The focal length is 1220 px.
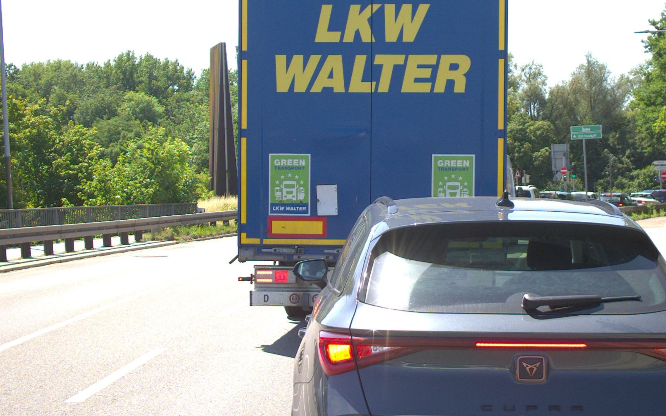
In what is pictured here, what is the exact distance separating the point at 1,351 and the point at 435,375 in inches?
312

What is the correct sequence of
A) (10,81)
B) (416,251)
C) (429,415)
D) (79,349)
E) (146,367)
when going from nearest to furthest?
1. (429,415)
2. (416,251)
3. (146,367)
4. (79,349)
5. (10,81)

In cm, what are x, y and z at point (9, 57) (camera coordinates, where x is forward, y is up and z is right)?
(3601, 441, -953)

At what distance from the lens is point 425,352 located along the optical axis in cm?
419

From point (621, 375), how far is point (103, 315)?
11.2m

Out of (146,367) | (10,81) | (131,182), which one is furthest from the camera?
(131,182)

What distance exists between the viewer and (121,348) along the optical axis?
459 inches

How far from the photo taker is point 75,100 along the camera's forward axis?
48390 millimetres

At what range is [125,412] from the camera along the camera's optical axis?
8.25 metres

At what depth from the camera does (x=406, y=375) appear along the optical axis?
4188 mm

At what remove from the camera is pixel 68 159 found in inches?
1784

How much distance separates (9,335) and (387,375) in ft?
30.0

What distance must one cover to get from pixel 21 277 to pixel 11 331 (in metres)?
8.49

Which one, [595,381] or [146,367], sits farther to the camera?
[146,367]

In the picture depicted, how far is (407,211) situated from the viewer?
18.0 feet

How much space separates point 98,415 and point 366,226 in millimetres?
3002

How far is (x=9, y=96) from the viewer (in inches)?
1395

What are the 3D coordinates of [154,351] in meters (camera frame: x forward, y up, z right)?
(11.45, -1.33, -1.67)

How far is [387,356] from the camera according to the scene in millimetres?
4244

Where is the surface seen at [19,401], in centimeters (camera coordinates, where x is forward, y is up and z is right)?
(873, -137, -223)

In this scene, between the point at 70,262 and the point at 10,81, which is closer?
the point at 70,262

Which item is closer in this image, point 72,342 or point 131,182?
point 72,342

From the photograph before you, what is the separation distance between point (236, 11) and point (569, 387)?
7.91m
